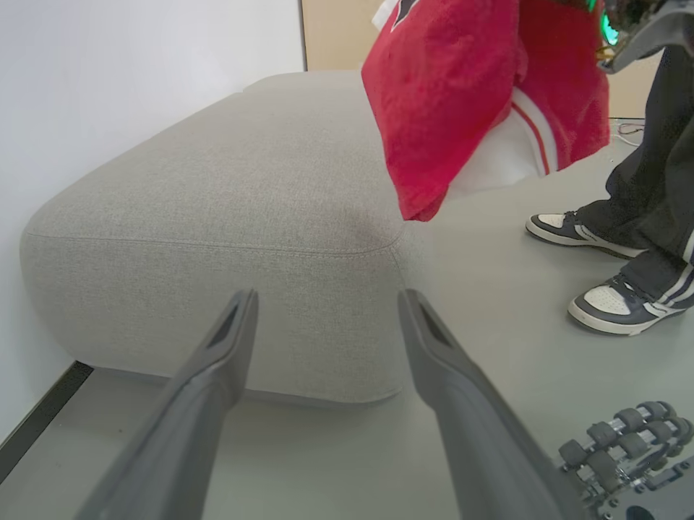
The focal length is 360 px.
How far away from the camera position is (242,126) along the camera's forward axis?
22.79 inches

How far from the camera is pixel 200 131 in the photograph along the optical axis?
577mm

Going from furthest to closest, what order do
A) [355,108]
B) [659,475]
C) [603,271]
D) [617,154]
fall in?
[617,154] > [603,271] > [355,108] > [659,475]

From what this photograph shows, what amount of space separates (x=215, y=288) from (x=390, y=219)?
0.675ft

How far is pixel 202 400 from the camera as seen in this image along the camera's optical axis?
0.067 metres

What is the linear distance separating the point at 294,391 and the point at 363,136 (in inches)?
14.62

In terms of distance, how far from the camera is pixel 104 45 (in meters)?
0.575

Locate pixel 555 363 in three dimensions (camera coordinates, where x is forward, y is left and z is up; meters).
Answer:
(0.631, -0.367, -0.183)

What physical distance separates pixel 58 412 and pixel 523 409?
769mm

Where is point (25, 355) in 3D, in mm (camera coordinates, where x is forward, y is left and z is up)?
(510, 493, -148)

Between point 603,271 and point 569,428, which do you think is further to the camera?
point 603,271

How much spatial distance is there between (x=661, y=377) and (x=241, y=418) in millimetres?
705

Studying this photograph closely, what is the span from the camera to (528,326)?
705mm

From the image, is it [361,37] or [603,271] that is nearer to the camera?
[603,271]

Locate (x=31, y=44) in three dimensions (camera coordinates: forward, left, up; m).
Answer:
(0.457, 0.452, 0.310)

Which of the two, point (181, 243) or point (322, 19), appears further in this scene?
point (322, 19)

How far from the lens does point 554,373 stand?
2.024 ft

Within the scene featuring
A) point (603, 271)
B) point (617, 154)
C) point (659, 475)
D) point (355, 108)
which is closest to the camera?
point (659, 475)

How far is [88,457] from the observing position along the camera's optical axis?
0.512 meters

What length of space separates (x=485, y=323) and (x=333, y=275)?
0.468 m

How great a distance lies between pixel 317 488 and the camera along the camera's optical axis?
1.568 ft

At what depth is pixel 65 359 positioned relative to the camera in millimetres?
580

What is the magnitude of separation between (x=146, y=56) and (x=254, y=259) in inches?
23.48
